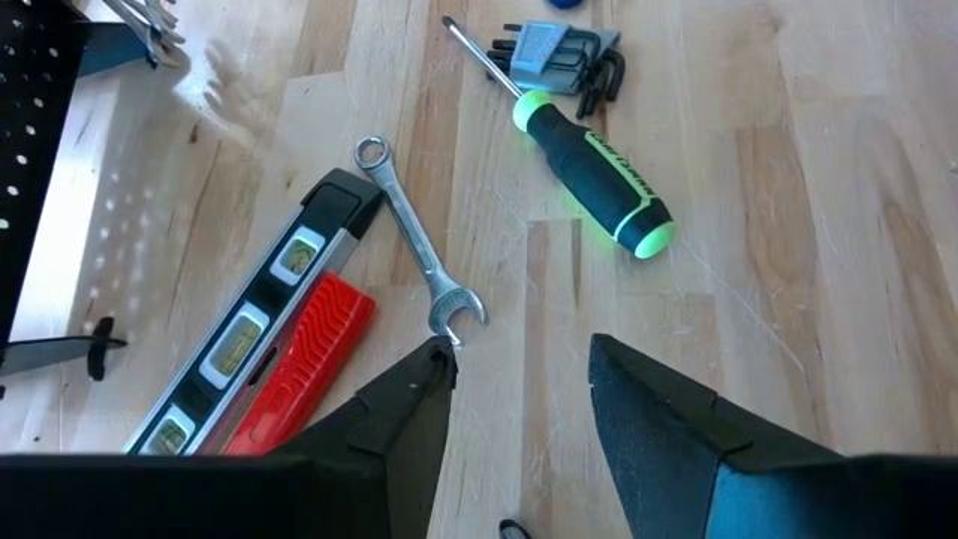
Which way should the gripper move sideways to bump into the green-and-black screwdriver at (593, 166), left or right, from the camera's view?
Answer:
right
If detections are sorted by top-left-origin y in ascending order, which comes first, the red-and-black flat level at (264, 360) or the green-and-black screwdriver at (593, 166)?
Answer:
the green-and-black screwdriver
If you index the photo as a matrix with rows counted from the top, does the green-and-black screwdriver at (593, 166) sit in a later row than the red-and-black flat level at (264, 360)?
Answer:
no
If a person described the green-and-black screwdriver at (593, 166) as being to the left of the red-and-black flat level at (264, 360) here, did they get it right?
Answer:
no
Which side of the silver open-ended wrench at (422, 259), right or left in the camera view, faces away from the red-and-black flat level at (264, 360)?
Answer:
right
